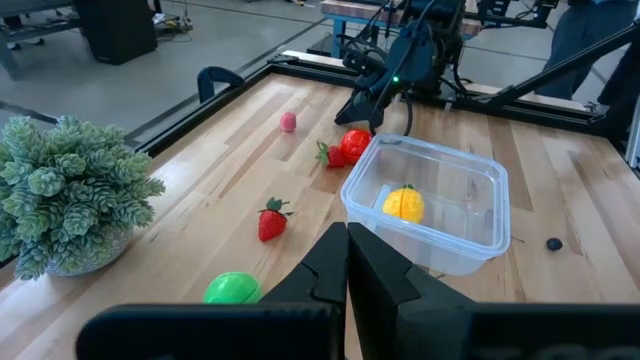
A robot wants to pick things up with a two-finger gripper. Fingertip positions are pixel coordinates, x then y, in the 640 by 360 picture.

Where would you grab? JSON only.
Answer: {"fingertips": [[275, 125], [300, 125]]}

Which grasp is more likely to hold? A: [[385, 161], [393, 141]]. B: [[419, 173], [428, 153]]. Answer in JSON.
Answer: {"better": "B", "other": "off_balance"}

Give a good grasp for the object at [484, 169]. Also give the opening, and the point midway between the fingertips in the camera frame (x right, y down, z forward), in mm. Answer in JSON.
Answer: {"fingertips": [[345, 168], [384, 179]], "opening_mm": 51, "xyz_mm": [54, -12, 417]}

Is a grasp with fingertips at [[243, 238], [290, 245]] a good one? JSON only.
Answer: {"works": false, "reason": "misses"}

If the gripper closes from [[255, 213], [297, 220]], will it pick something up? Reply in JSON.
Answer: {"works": true}

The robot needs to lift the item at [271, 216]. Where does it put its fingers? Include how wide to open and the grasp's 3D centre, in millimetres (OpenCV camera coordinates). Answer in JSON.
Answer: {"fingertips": [[251, 224], [294, 223]], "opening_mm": 51, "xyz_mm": [-58, 48, 382]}

